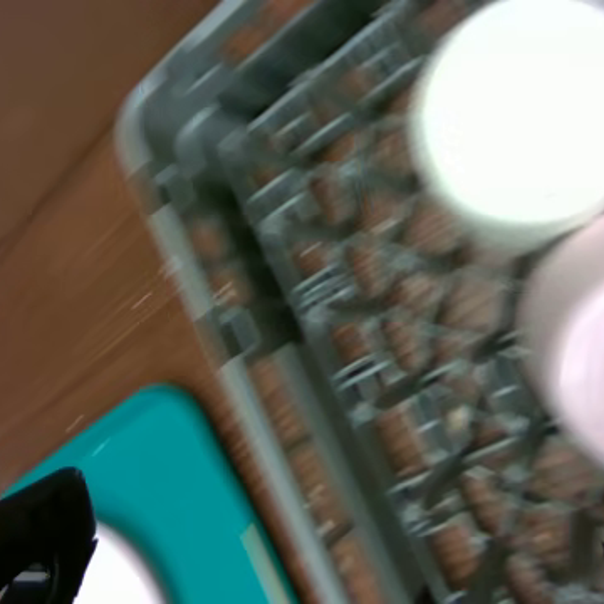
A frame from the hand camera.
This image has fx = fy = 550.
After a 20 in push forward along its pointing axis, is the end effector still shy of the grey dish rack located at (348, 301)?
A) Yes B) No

B

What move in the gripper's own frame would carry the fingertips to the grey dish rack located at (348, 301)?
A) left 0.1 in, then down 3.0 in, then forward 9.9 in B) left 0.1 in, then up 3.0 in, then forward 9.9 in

A

